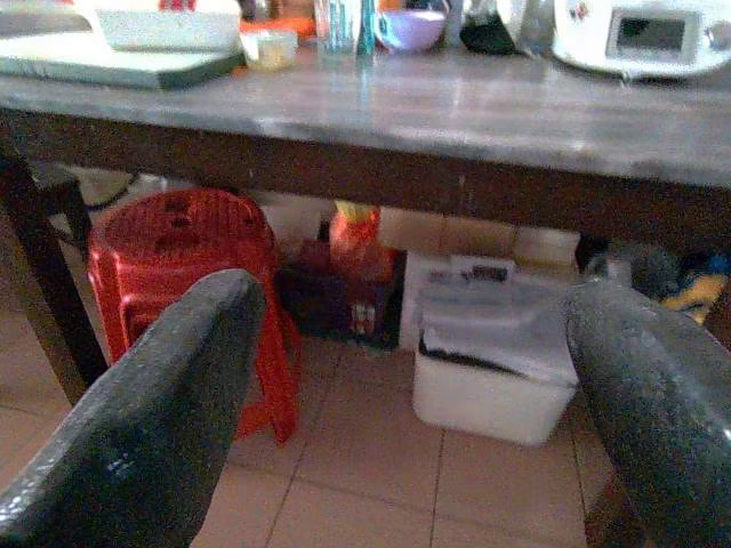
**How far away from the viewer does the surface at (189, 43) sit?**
61.2 centimeters

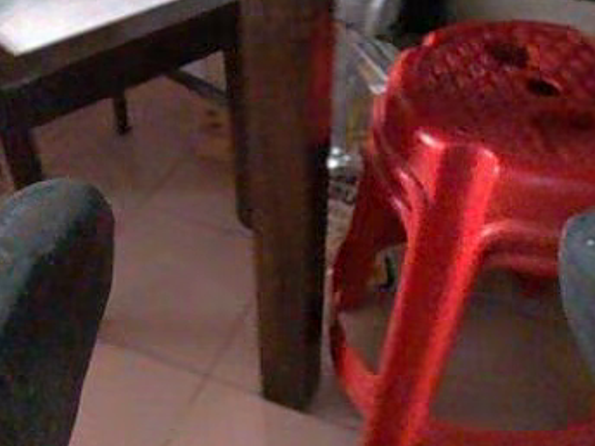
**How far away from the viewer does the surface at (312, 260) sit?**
69.1 centimeters

